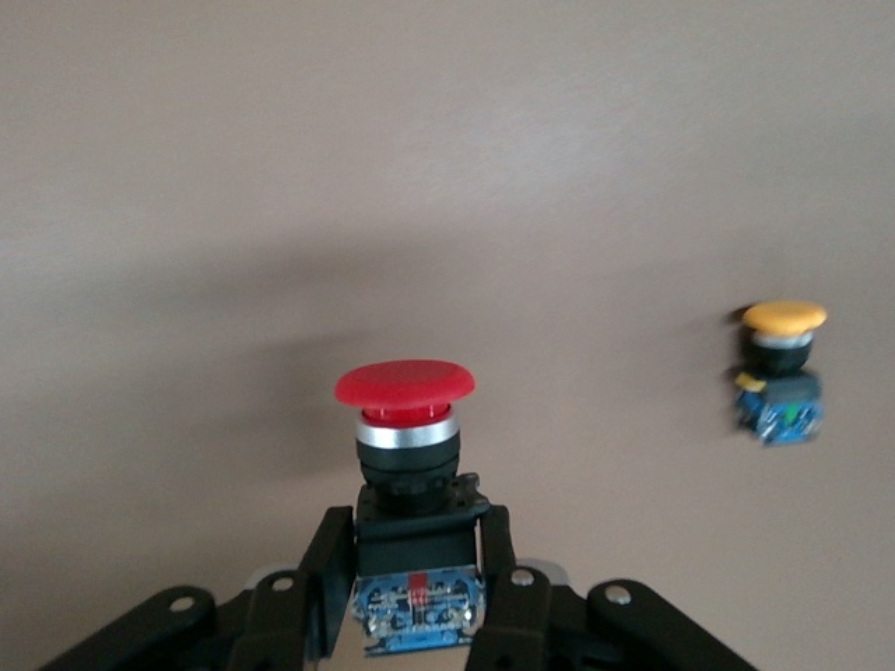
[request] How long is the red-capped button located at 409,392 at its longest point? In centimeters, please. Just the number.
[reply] 3.7
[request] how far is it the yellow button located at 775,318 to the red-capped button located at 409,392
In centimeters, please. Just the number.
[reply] 24.3
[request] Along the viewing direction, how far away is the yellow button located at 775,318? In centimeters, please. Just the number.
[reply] 29.5
